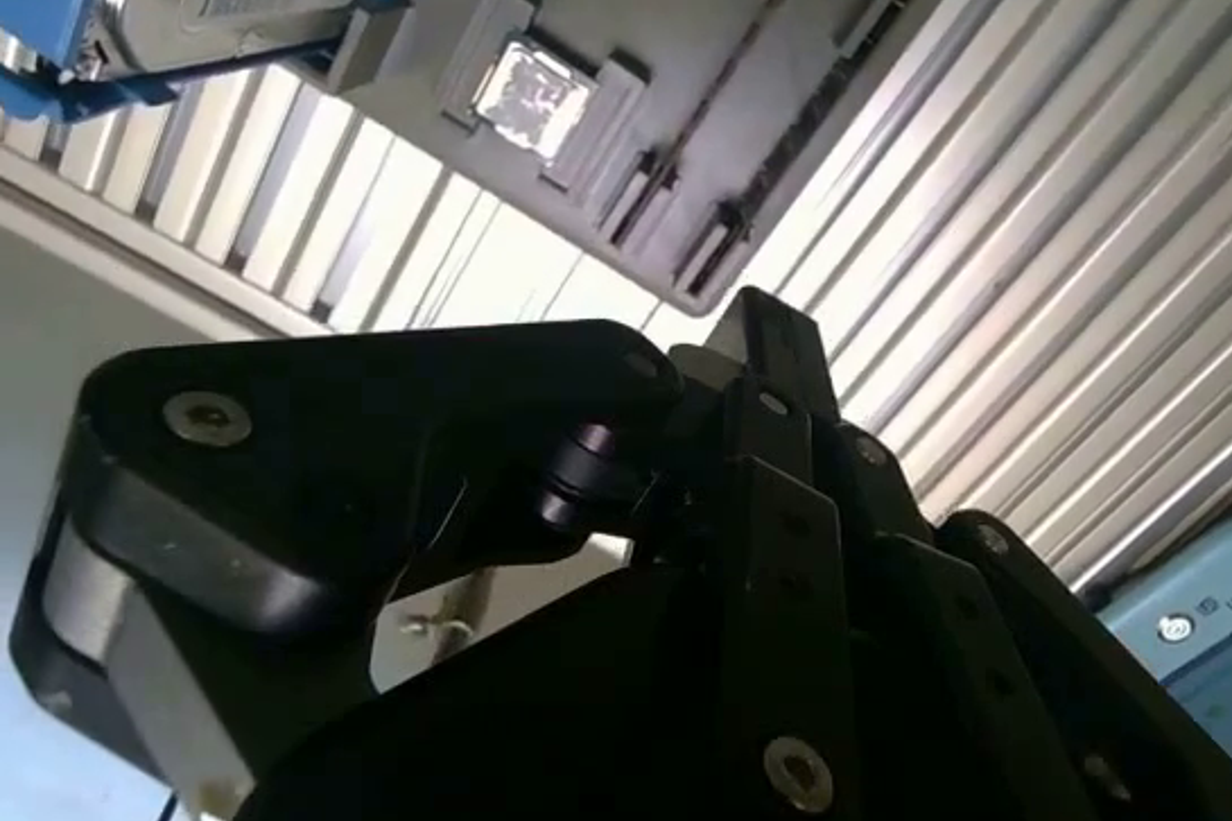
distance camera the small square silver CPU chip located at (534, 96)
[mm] 327 mm.
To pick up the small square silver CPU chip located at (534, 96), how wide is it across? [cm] 3.5 cm.
